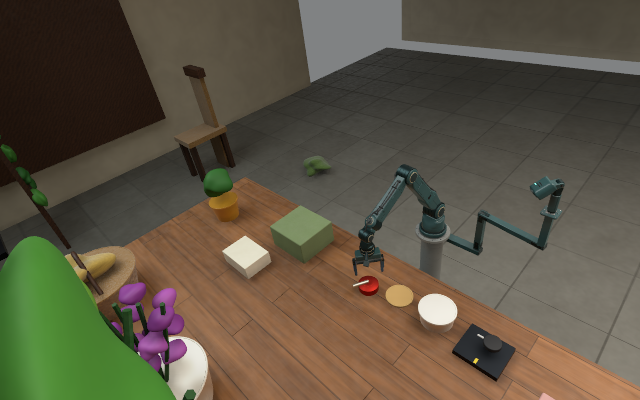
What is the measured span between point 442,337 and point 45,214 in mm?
3674

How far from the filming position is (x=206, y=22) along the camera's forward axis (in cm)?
499.9

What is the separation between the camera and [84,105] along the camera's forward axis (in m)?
4.279

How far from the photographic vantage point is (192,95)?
5.212 meters

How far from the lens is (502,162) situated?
3.968 meters

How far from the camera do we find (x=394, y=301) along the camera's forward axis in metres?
1.731

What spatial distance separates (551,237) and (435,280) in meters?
1.795

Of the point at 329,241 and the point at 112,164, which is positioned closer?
the point at 329,241

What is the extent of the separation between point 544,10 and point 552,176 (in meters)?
4.017

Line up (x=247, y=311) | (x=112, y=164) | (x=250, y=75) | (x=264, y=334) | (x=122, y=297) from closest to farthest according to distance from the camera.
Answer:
(x=122, y=297), (x=264, y=334), (x=247, y=311), (x=112, y=164), (x=250, y=75)

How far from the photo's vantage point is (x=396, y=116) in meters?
5.203

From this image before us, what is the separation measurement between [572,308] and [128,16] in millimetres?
5184

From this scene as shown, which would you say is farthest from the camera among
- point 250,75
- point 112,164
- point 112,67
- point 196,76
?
point 250,75

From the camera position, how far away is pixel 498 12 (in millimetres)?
6604

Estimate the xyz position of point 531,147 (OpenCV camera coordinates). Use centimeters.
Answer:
(233.5, -58.0, 412.5)

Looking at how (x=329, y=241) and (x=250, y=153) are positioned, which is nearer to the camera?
(x=329, y=241)

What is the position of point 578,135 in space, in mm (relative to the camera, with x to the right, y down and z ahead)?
(2902, -724, 4195)

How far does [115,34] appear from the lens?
425.2 cm

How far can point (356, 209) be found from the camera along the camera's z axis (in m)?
3.655

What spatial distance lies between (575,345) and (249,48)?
5258 mm

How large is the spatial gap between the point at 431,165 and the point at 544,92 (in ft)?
8.052

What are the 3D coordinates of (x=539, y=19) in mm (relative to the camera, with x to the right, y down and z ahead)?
(3654, -3005, 6220)

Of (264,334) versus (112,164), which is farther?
(112,164)
